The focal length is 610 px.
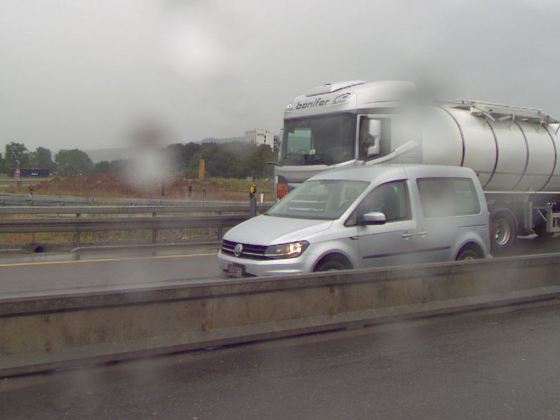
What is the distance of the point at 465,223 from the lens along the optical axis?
9.30m

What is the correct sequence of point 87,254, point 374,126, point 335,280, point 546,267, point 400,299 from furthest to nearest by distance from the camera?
1. point 374,126
2. point 87,254
3. point 546,267
4. point 400,299
5. point 335,280

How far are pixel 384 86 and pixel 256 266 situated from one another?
6272 mm

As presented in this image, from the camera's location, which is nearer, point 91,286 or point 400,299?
point 400,299

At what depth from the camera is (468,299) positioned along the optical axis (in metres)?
7.93

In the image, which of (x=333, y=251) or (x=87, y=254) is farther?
(x=87, y=254)

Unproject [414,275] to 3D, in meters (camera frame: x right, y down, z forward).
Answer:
(1.52, 0.73, 7.41)

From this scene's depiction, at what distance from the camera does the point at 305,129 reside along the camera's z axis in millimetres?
13526

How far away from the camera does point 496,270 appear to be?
8398mm

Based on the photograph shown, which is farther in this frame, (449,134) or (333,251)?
(449,134)

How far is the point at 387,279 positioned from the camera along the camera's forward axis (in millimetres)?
7169

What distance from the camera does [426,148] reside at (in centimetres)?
1370

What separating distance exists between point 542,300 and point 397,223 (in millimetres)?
1998

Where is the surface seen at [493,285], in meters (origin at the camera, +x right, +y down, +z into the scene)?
(2.69, 0.92, 8.39)

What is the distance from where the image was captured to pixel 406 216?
28.0 feet

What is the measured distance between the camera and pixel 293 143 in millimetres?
13609

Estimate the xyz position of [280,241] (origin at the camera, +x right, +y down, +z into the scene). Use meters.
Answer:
(-0.01, 0.38, 7.86)

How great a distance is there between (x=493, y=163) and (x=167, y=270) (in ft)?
29.2

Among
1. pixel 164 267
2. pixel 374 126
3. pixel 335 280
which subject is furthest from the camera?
pixel 374 126

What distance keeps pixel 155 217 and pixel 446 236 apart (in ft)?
26.1

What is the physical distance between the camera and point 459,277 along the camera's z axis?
795 centimetres

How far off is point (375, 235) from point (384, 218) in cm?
24

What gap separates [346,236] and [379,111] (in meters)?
5.59
